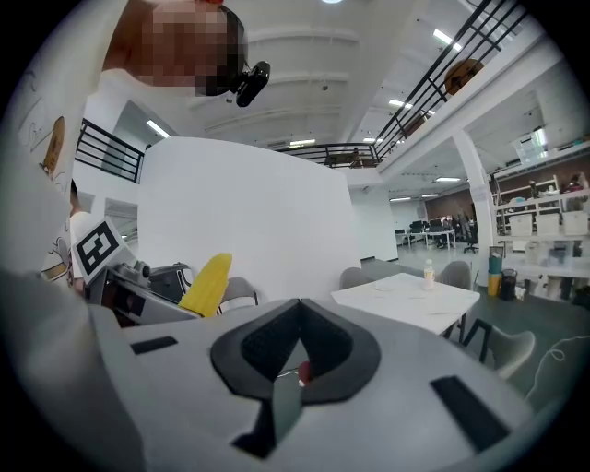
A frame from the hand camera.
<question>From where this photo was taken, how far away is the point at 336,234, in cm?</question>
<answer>188.3 centimeters</answer>
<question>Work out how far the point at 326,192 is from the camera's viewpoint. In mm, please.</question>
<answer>1908 millimeters</answer>
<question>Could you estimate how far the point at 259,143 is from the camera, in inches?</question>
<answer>235.5 inches</answer>
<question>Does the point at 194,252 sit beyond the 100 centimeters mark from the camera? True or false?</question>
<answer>True</answer>
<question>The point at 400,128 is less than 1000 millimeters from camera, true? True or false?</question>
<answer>False</answer>
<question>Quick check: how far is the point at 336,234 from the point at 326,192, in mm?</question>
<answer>612 millimeters</answer>
